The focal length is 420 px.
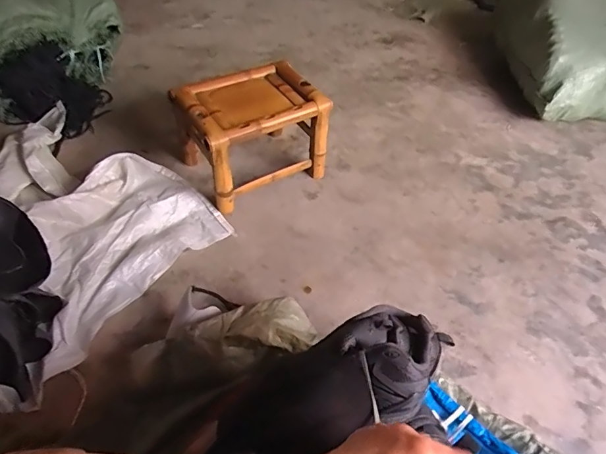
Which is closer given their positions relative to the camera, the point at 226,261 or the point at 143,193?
the point at 226,261

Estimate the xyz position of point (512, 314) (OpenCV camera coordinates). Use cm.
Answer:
(50.7, 21.3, 101.9)

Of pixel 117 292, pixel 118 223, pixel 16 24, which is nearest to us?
pixel 117 292

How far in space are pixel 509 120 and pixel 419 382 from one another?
1322 millimetres

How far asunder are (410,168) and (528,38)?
0.82 metres

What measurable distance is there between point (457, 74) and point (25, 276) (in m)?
1.80

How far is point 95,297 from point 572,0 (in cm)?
189.8

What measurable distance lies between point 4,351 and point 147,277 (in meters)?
0.31

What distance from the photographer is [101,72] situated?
1.72m

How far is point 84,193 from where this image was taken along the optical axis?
3.673 feet

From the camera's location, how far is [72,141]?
142.3 cm

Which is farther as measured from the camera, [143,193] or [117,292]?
[143,193]

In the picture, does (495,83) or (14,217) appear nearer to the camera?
(14,217)

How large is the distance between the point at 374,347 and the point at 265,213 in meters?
0.72

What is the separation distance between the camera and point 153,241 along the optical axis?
107.1cm

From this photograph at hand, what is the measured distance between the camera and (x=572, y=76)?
147.8 cm

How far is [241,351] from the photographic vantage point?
82.2 centimetres

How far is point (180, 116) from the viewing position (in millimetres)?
1235

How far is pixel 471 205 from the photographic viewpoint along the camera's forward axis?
4.256ft

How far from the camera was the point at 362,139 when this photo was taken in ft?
4.87

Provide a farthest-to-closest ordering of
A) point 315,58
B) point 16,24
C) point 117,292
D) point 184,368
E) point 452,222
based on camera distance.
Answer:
point 315,58, point 16,24, point 452,222, point 117,292, point 184,368

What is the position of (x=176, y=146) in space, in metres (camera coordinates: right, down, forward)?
(-0.394, -0.252, 1.311)

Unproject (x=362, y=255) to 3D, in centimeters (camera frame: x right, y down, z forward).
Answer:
(16.1, 7.7, 113.2)
